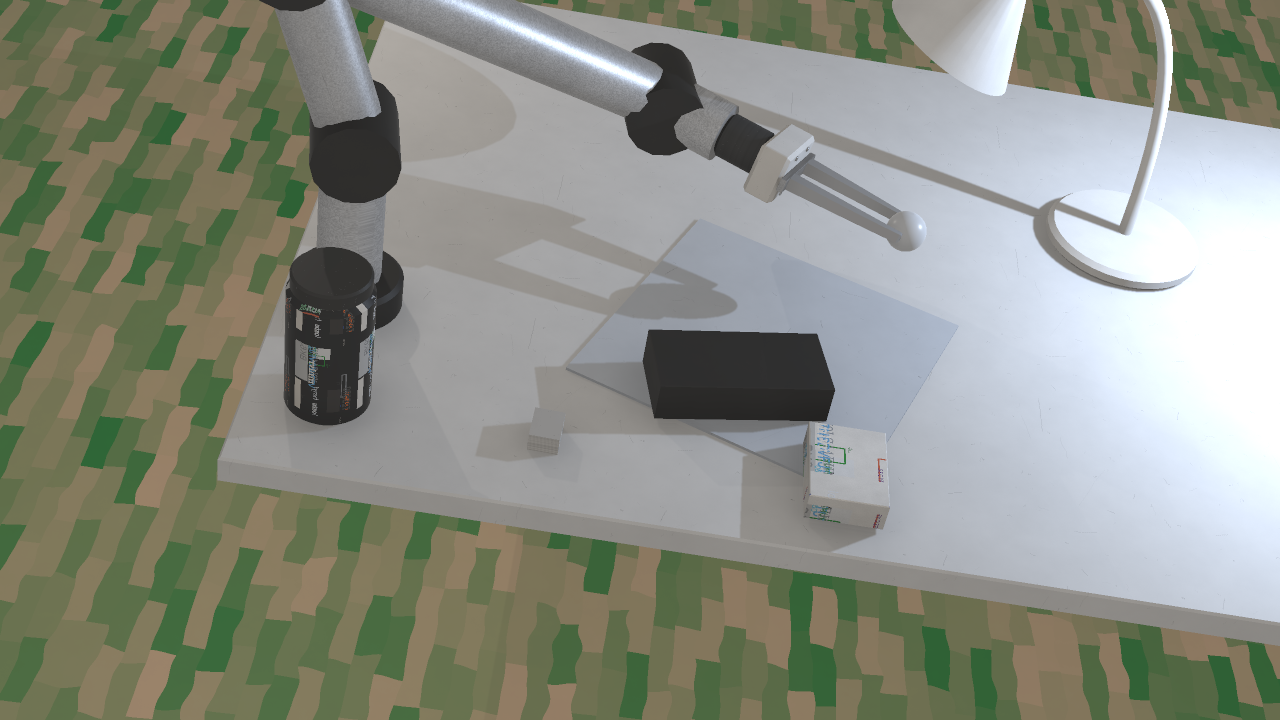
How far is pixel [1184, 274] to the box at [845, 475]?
0.54 meters.

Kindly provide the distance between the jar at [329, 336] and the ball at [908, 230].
0.54 meters.

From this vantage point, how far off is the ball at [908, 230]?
1.59 meters.

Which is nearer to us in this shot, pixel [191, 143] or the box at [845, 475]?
The box at [845, 475].

